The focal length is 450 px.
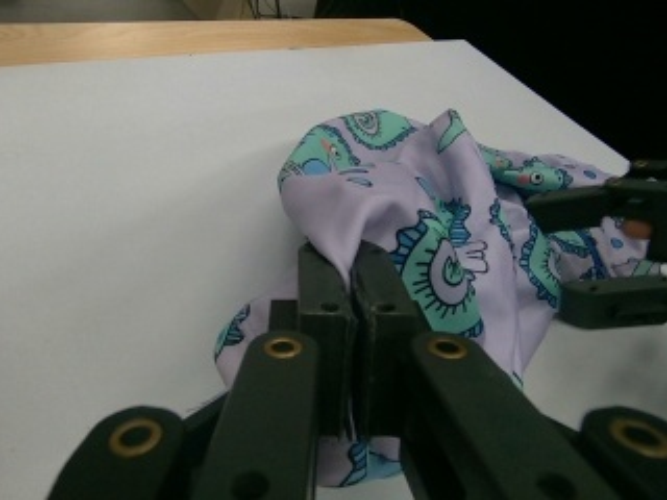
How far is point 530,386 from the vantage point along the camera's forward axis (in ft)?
0.849

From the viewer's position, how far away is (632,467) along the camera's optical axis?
0.184ft

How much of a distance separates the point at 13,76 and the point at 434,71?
0.401 meters

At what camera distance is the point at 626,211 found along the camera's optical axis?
24.6 cm

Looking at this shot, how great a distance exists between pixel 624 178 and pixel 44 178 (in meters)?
0.315

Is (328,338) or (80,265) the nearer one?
(328,338)

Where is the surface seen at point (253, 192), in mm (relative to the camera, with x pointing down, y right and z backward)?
(-36, -51, -284)

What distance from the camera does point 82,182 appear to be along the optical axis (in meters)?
0.242

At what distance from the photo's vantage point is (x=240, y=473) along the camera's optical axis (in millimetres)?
48

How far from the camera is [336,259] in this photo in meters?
0.103

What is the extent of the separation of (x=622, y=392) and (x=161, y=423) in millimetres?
299

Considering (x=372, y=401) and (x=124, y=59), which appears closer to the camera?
(x=372, y=401)

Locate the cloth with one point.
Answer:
(413,209)

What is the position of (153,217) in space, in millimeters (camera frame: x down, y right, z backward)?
(-18, -100, -243)

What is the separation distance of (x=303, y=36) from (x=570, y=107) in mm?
718

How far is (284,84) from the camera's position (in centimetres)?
38.5

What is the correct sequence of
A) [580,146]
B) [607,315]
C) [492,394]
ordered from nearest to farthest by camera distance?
[492,394] < [607,315] < [580,146]

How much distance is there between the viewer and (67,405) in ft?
0.553
